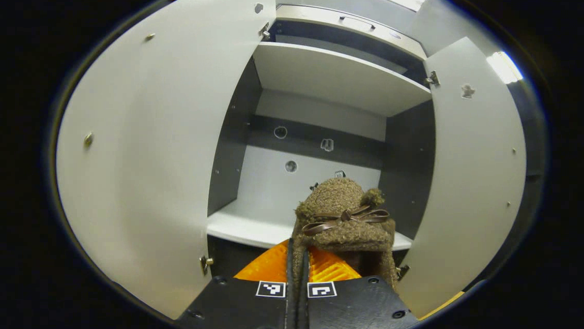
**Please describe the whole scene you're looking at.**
A white cabinet with dark inner side walls stands with both doors open, and its shelves look mostly empty. In front of it, a brown shoe with a bow is at your gripper, which has orange fingers and black-and-white square markers. The wide-angle view is curved and fades to black at the edges.

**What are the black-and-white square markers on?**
They are on the black parts of your gripper, next to the orange fingers.

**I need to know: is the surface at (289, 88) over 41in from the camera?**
no

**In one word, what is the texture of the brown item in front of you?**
Fuzzy

